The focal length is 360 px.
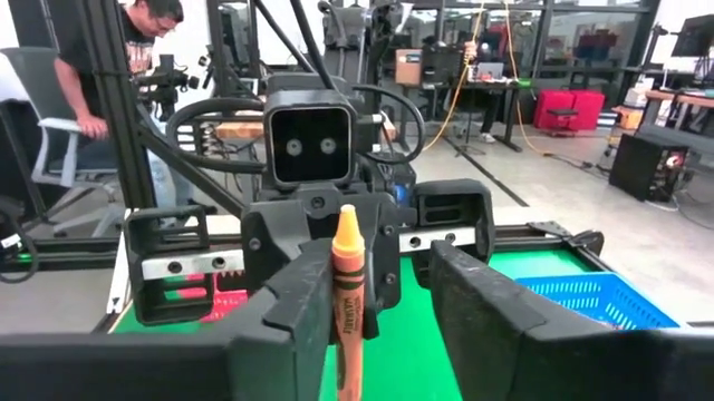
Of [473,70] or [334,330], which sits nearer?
[334,330]

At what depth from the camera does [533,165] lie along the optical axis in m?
3.842

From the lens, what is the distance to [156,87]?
160.5 cm

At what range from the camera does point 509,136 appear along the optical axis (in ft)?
15.024

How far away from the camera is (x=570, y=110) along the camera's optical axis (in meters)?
4.649

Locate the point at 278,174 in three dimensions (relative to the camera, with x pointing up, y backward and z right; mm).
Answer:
(12, -198, -41)

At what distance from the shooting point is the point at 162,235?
18.0cm

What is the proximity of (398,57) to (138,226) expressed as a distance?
4.027 metres

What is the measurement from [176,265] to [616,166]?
3.916 m

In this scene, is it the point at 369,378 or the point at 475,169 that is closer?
the point at 369,378

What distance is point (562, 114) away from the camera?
466.8 cm

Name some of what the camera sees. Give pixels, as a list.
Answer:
- person [138, 54]

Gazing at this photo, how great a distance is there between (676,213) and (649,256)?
0.920m

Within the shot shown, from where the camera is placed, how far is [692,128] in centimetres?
299.7

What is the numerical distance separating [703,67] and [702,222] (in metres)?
1.274

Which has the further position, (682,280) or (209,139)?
(682,280)

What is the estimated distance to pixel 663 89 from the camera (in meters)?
3.126

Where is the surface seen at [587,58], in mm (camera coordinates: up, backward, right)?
(1802, -4660, 3032)
